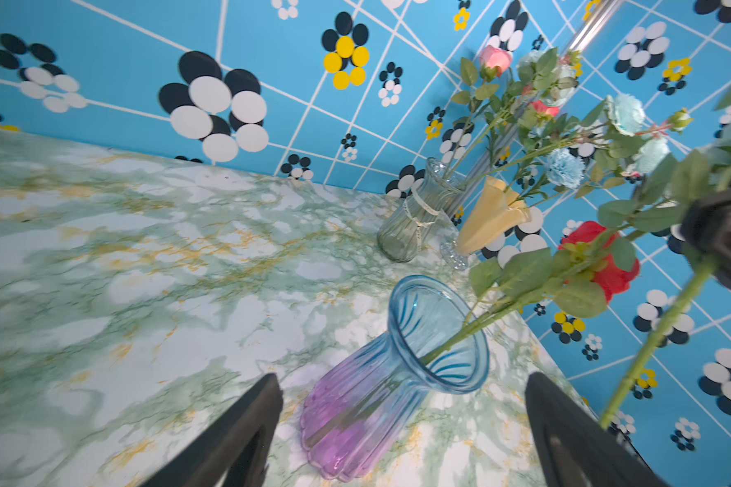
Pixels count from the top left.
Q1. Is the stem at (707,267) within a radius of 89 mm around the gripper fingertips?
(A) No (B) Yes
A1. A

